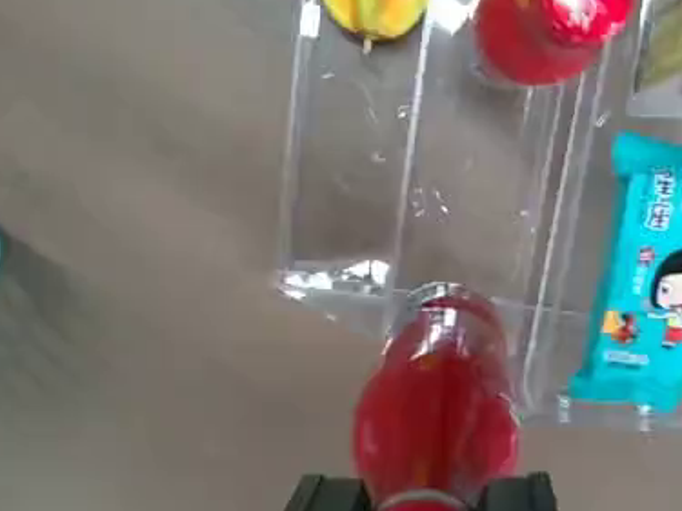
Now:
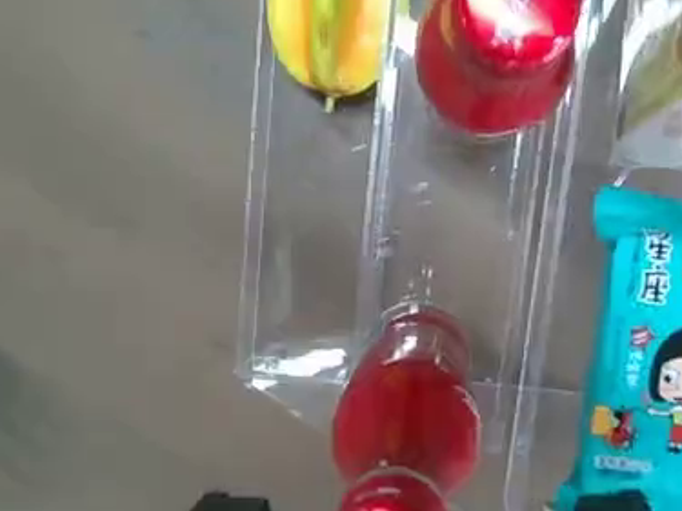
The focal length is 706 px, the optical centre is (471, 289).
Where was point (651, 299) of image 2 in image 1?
[656, 225]
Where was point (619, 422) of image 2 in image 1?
[625, 323]
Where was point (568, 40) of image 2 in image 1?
[622, 24]
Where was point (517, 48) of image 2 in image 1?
[585, 28]
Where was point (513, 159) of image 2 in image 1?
[530, 97]
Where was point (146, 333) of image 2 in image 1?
[190, 248]
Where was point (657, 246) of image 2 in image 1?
[663, 183]
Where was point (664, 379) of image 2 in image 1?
[662, 290]
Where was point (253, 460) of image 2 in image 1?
[284, 365]
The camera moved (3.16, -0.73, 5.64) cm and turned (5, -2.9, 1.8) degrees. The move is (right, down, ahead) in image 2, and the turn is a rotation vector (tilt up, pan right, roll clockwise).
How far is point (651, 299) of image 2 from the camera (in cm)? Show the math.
Match in image 1: (656, 225)
Lens distortion: small
With the camera's turn undone = (656, 225) rotated by (-5, 2.9, -1.8) degrees = (693, 280)
Shift in x = 693 − 651 = 42 px
Pixels from centre = 693 − 471 = 222 px
Depth = (focal length × move right − pixels from centre × move ahead) ÷ shift = (706 × 3.16 − 222 × 5.64) ÷ 42 = (2230.96 − 1252.08) ÷ 42 = 978.88 ÷ 42 = 23.3 cm
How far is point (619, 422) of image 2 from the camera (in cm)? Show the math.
Match in image 1: (625, 323)
Lens distortion: small
With the camera's turn undone = (625, 323) rotated by (-5, 2.9, -1.8) degrees = (666, 380)
Shift in x = 666 − 619 = 47 px
Pixels from centre = 666 − 471 = 195 px
Depth = (focal length × move right − pixels from centre × move ahead) ÷ shift = (706 × 3.16 − 195 × 5.64) ÷ 47 = (2230.96 − 1099.8) ÷ 47 = 1131.16 ÷ 47 = 24.1 cm
